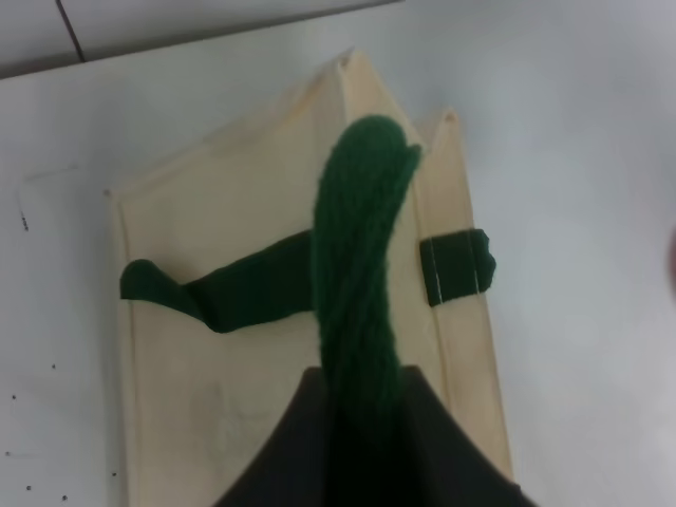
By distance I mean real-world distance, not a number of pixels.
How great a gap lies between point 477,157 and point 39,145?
33.2 centimetres

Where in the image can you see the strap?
(359,275)

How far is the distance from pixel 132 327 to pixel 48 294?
0.066 m

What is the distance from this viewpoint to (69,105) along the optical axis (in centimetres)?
48.0

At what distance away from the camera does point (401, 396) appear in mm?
105

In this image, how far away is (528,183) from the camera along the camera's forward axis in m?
0.515

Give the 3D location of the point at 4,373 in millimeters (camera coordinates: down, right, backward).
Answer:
(78, -227, -434)

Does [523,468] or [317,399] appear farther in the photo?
[523,468]

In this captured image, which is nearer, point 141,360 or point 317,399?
point 317,399

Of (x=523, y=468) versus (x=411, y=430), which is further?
(x=523, y=468)

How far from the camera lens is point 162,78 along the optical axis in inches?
19.47

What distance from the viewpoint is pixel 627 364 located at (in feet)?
1.601

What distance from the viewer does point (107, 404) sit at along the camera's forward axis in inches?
17.24

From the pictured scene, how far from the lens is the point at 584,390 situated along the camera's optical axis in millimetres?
480

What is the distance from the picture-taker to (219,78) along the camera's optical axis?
501mm

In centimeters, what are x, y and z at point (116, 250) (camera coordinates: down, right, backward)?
(-0.5, -16.1, -45.6)

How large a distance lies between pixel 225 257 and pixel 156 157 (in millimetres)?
124

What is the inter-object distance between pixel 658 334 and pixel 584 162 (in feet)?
0.482
